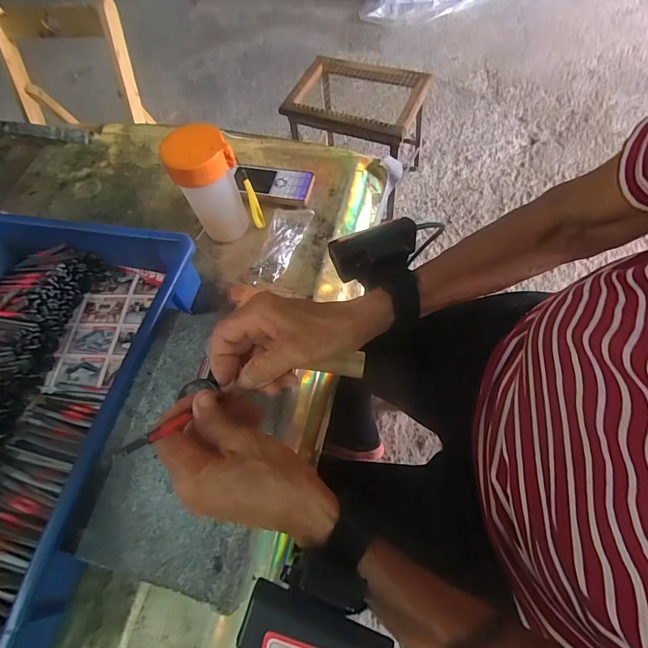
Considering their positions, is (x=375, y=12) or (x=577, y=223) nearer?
(x=577, y=223)

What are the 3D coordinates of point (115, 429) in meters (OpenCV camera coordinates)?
(-0.189, 0.096, 0.343)

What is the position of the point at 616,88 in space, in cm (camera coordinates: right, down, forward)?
(103.0, -82.8, 132.5)

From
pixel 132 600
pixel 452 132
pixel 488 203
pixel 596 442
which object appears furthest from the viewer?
pixel 452 132

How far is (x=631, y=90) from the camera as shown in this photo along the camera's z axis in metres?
1.312

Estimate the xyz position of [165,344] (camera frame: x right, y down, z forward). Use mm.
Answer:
(-159, 21, 378)

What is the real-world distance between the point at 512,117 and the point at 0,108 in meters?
2.148

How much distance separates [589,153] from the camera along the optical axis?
3.983ft

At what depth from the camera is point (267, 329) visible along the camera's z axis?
268 mm

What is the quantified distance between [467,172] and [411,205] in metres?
0.240

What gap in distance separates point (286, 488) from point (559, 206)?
284mm

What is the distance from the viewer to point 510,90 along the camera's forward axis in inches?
54.84

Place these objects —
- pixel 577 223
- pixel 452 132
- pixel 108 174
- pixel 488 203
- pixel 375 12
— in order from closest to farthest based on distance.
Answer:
pixel 577 223
pixel 108 174
pixel 488 203
pixel 452 132
pixel 375 12

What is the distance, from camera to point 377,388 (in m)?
0.491

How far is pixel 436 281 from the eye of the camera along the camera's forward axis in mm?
287

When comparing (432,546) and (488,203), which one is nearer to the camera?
(432,546)

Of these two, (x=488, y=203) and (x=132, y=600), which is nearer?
(x=132, y=600)

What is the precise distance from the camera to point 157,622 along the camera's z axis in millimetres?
318

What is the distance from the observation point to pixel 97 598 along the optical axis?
331 millimetres

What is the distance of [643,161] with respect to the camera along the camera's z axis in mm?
225

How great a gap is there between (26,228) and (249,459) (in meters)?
0.439

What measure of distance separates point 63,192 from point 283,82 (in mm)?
1282

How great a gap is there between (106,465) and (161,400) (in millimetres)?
68
